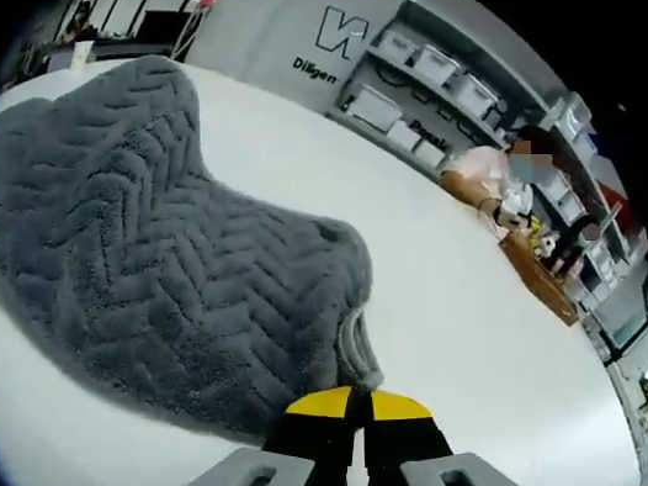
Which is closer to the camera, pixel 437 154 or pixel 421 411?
pixel 421 411

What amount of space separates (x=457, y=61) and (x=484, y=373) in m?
2.717

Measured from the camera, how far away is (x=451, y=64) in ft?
4.529

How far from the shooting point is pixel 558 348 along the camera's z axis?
350 mm

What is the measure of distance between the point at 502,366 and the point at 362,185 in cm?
32.3

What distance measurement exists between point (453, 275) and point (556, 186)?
256.4cm

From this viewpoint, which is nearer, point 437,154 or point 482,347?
point 482,347

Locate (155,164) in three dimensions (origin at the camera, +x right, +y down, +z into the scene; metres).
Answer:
(-0.095, -0.046, 0.119)

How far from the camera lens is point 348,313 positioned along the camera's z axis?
139 millimetres

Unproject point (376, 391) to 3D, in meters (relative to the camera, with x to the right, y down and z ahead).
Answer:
(0.022, 0.064, 0.099)

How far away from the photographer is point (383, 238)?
0.291 metres

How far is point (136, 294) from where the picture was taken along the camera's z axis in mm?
87

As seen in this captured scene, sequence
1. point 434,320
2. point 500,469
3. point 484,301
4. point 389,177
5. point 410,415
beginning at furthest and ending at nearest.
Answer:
point 389,177
point 484,301
point 434,320
point 500,469
point 410,415

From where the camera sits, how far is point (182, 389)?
0.258ft

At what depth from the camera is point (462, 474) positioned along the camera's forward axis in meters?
0.041

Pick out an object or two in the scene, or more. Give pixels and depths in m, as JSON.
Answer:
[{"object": "towel", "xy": [153, 270], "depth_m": 0.097}]

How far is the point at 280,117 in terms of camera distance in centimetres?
53.3

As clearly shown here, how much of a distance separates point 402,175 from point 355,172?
0.848 feet
